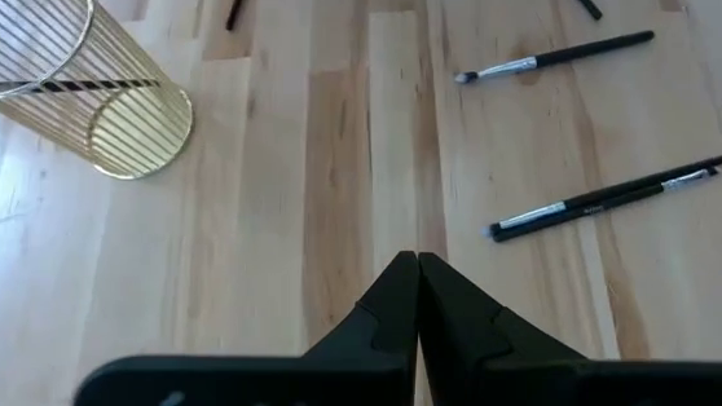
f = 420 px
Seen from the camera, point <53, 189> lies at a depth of 0.300 m.
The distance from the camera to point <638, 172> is 0.245 m.
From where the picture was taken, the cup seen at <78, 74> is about 0.213 m away.
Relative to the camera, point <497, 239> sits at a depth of 0.242 m.
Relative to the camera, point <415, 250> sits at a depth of 0.250 m.
